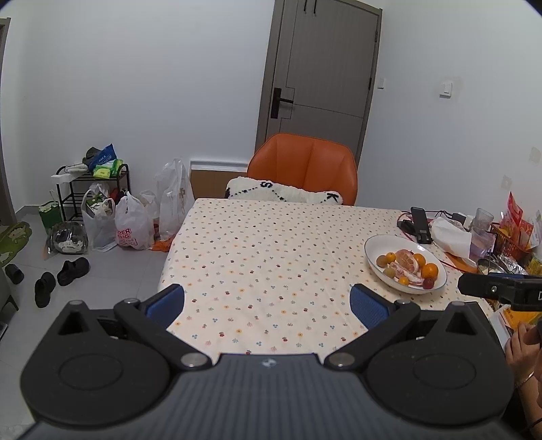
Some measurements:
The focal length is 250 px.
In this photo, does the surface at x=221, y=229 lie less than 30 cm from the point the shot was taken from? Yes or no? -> No.
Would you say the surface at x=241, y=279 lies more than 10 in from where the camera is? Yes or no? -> Yes.
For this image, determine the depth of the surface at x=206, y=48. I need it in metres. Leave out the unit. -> 1.444
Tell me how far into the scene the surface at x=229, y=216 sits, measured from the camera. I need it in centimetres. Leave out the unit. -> 64.7
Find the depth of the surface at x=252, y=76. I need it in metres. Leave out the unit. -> 1.604
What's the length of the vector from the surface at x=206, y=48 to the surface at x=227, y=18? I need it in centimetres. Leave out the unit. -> 29.2
